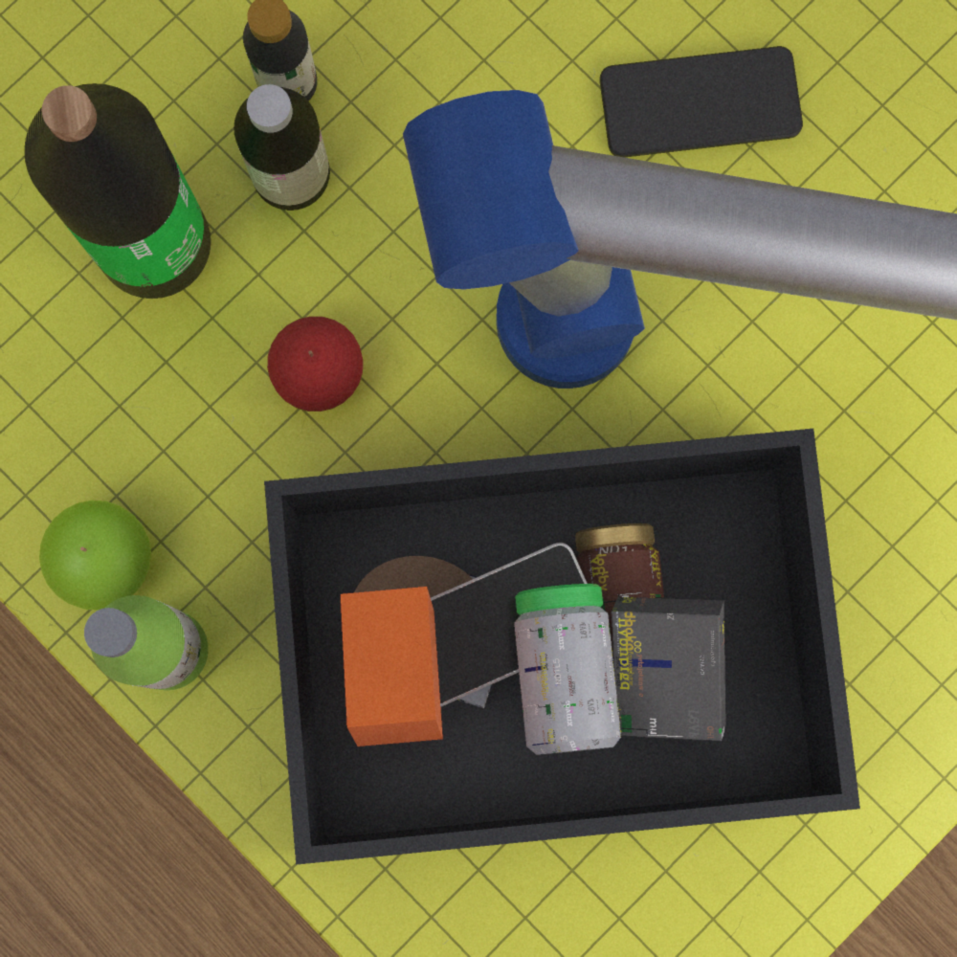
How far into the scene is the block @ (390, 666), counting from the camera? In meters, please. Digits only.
1.27
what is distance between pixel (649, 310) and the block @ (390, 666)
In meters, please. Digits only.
0.37
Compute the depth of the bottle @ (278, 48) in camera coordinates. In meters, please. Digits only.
1.37
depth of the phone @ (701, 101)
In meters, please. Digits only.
1.47
